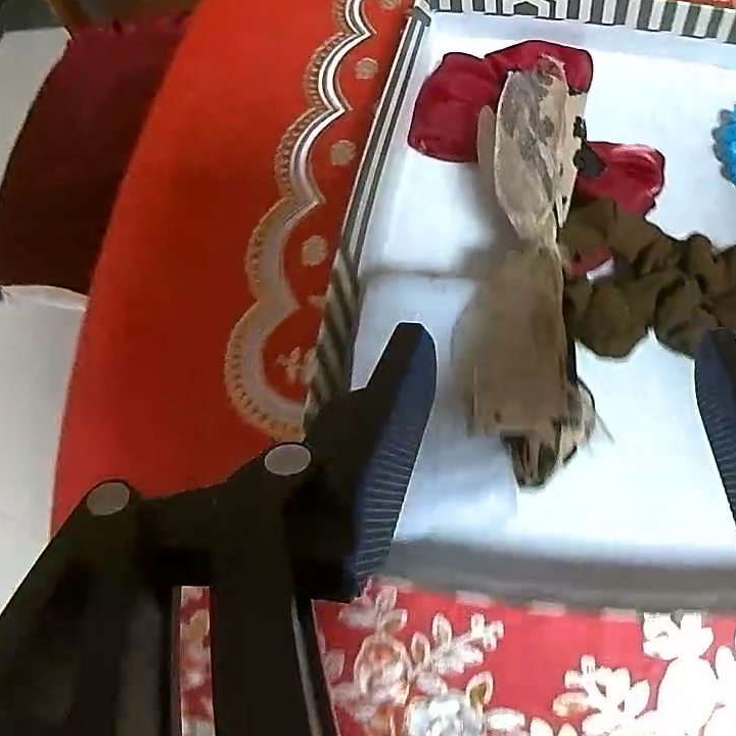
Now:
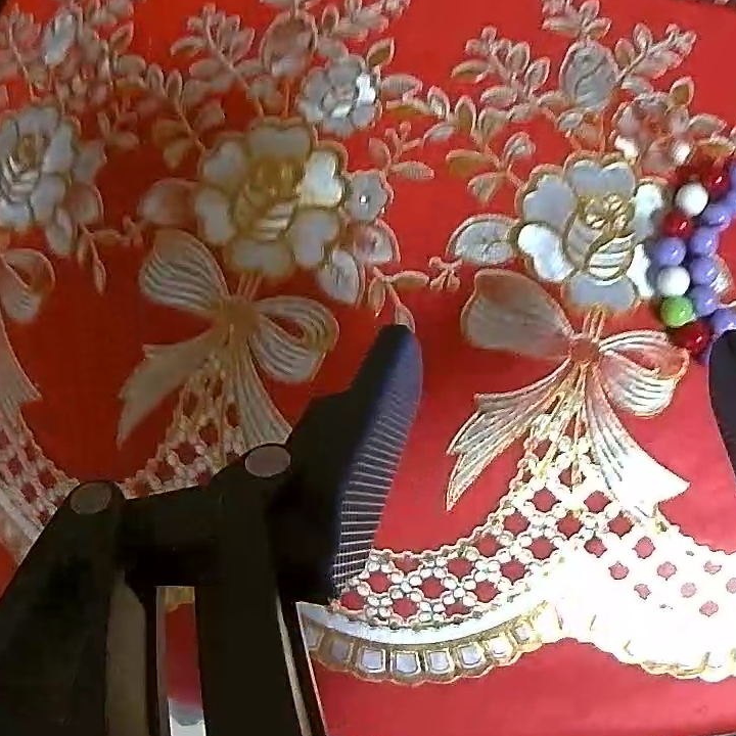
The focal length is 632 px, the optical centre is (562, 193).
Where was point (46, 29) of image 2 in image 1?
hidden
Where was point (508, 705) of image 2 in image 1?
out of view
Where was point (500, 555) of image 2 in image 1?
out of view
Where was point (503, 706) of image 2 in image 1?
out of view
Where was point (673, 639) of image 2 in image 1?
out of view
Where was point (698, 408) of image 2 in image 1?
out of view
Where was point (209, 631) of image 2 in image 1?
on the gripper
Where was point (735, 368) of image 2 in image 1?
on the gripper
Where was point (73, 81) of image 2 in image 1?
hidden
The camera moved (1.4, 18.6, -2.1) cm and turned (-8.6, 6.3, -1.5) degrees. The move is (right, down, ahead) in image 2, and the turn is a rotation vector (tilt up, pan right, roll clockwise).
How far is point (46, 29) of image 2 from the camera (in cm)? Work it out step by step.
In image 1: hidden, so can't triangulate
Depth by eye ≈ 18.1 cm
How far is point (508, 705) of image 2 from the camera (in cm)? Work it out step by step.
In image 1: out of view, so can't triangulate
Depth by eye ≈ 13.9 cm
